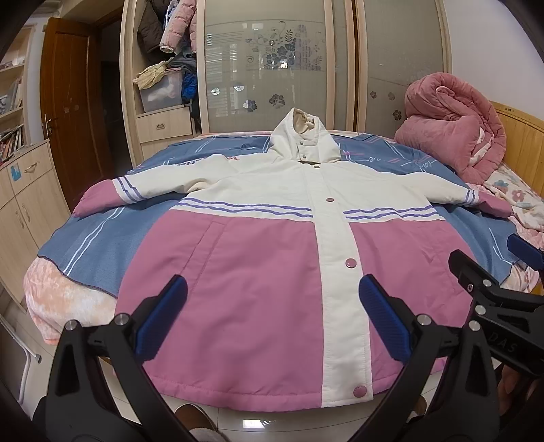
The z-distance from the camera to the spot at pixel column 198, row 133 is 1259 mm.
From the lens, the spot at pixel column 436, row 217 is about 326 mm away.
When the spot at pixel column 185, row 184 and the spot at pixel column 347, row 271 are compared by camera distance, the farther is the spot at pixel column 185, row 184.
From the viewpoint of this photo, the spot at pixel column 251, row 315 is 208 mm away.
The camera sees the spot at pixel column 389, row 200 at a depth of 392 mm.
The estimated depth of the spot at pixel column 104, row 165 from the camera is 1716 mm.
